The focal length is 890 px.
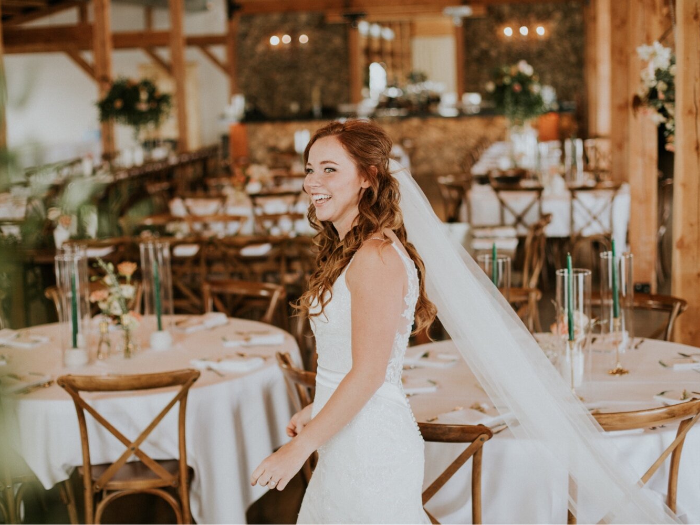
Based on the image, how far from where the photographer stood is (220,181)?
391 inches

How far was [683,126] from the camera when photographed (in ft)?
13.4

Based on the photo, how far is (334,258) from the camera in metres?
2.01

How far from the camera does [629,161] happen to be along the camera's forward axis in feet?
25.9

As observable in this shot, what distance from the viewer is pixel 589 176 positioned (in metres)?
9.25

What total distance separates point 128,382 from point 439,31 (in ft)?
65.3

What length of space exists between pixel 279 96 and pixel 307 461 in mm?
15430

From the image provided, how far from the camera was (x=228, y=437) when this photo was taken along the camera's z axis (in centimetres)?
315

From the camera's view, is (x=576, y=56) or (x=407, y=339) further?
(x=576, y=56)

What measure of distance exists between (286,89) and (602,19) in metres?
7.49

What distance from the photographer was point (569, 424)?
2328mm

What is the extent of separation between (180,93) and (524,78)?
230 inches

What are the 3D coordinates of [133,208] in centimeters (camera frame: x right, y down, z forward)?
(-175, -44, 716)

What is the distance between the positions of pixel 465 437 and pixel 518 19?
1625 centimetres

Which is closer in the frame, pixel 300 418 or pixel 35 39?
pixel 300 418

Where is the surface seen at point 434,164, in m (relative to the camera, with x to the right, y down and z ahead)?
(1.47, -1.71, 15.50)

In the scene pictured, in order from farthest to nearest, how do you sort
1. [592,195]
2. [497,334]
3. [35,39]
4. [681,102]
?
[35,39], [592,195], [681,102], [497,334]

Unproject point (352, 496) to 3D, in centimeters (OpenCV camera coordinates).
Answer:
(1, 54, 206)

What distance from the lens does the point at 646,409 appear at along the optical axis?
2322mm

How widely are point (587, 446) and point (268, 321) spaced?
7.59ft

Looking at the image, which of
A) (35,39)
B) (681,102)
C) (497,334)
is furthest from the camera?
(35,39)

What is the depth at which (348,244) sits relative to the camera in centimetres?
197

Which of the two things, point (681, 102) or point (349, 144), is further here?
point (681, 102)
